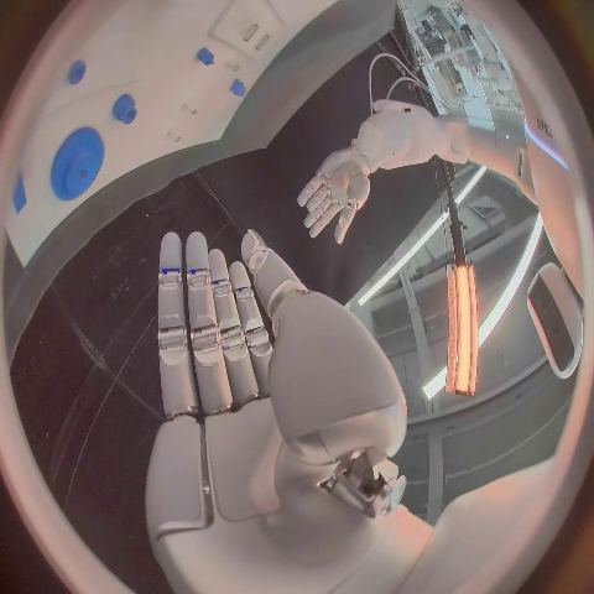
Prompt: Depth of the point at (395, 286) minus depth of the point at (300, 229)?
Response: Approx. 1.87 meters.

Prompt: camera to the point at (396, 354) longer than camera to the point at (399, 212)?
Response: Yes.

Prompt: depth from camera for the point at (418, 297)
Response: Approx. 2.45 meters.

Prompt: Find which of the point at (361, 279) and the point at (185, 232) lies farther from the camera.
Response: The point at (361, 279).

Prompt: what's the real distance the point at (418, 297) to the point at (399, 212)
Response: Approx. 2.10 meters.

